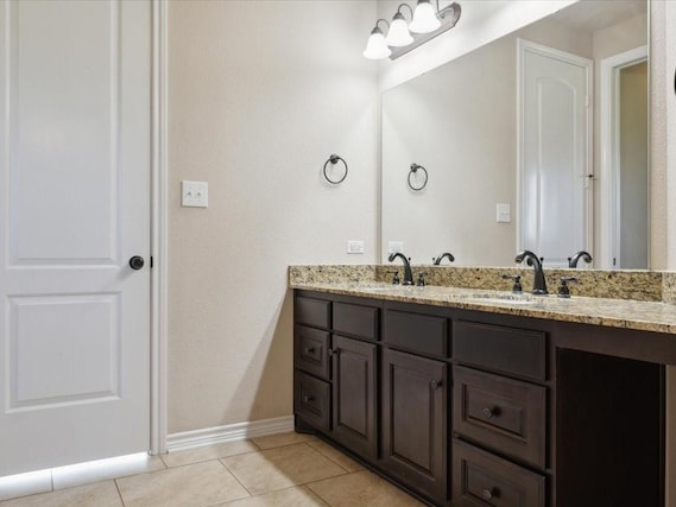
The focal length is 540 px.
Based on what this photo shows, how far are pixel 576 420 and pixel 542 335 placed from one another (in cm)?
25

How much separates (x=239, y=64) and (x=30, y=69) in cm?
93

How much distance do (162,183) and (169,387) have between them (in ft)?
3.12

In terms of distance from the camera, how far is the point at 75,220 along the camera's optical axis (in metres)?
2.30

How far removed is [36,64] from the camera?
2.23 meters

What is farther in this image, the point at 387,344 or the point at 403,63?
the point at 403,63

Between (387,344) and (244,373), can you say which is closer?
(387,344)

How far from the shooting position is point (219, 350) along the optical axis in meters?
2.66

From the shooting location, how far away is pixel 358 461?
238 cm

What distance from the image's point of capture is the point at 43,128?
2.25 metres

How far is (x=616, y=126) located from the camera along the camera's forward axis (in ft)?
6.34

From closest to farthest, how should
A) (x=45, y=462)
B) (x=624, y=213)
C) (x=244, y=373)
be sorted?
(x=624, y=213), (x=45, y=462), (x=244, y=373)

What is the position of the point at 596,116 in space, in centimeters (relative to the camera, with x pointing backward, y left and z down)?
(-201, -96, -51)

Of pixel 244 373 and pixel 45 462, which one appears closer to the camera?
pixel 45 462

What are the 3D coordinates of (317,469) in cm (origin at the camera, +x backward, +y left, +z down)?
(-232, 9, 93)

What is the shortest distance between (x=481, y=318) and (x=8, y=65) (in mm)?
2078

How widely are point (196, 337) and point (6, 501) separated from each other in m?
0.95

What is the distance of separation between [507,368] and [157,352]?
1.61m

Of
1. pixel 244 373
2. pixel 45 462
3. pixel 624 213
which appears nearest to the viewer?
pixel 624 213

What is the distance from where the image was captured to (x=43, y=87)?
225 cm

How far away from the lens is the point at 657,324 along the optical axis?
120 centimetres

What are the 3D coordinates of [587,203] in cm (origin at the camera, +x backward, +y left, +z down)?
(-203, -94, -19)

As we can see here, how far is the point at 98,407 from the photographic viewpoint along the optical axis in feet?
7.73
